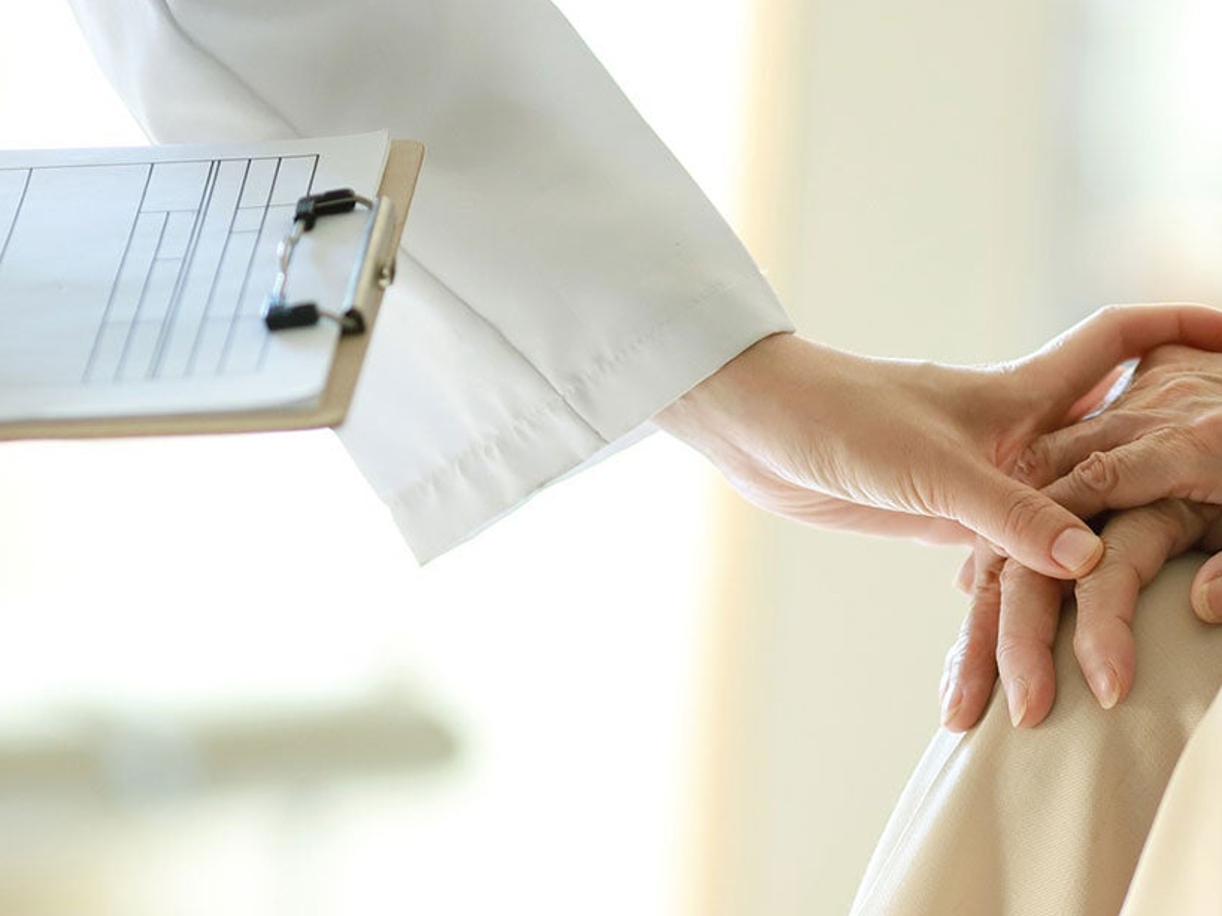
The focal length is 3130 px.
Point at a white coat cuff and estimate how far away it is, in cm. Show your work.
Position in the image: (581, 415)
Edges: (403, 533), (770, 293)
Size in the image = √((770 − 403)² + (533 − 293)²) = 439 px
Real size ≈ 14.9 cm
Depth = focal length × real size / size in the image = 3130 × 14.9 / 439 = 106.2 cm
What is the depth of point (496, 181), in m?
1.052
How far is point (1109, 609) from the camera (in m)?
0.934
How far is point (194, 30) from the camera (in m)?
1.040
